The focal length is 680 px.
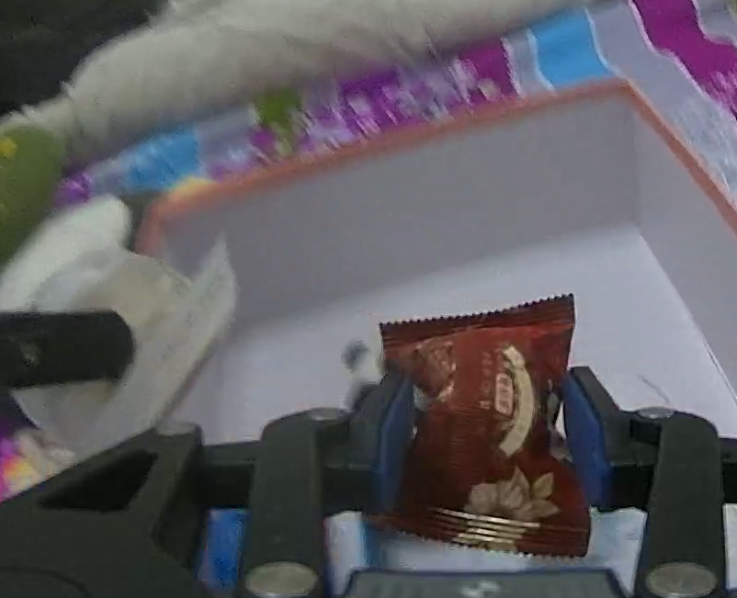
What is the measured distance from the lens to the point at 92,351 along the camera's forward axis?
0.511 feet

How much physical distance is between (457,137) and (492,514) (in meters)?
0.30

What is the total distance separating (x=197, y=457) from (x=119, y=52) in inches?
26.74

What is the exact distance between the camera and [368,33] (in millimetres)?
620

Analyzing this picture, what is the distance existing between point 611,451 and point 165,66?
2.103 feet

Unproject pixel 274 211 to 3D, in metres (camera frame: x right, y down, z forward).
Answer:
(-0.059, -0.054, 0.423)

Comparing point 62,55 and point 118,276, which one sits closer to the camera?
point 118,276

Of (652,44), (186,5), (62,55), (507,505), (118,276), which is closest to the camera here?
(507,505)

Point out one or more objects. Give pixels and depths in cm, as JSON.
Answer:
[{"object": "dark red snack packet", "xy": [487, 426], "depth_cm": 13.5}, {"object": "tissue pack", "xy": [124, 298], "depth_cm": 18.7}, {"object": "box", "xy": [436, 132], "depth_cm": 39.9}]

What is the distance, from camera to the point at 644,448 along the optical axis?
0.09 m

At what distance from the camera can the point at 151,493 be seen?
0.250 feet

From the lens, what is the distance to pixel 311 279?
1.519 ft

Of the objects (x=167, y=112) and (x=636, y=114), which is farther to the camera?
(x=167, y=112)

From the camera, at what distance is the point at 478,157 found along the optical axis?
0.41m

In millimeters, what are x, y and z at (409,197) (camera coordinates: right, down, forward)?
(25, -63, 425)

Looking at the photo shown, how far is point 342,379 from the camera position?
1.427 feet

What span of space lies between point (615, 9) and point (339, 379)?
0.48 m

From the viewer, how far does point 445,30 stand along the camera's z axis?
0.63 meters
